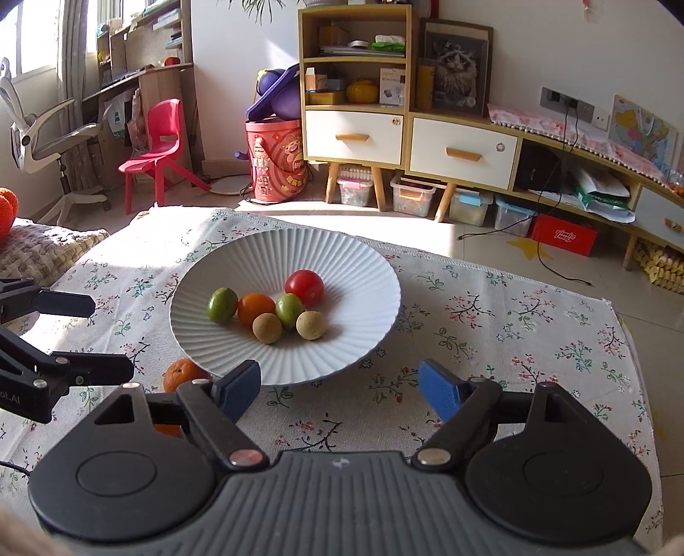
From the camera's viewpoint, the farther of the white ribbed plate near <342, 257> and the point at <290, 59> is the point at <290, 59>.
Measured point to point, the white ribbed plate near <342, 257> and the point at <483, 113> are 1.11 metres apart.
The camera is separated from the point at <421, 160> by 1.02 metres.
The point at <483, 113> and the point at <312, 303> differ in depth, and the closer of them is the point at <312, 303>.
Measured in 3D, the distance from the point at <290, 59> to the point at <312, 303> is 1.38 metres.
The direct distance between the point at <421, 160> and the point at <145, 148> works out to 1.39 metres.
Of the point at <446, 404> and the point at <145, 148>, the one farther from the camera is the point at <145, 148>.
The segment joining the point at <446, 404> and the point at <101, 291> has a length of 0.43 metres.
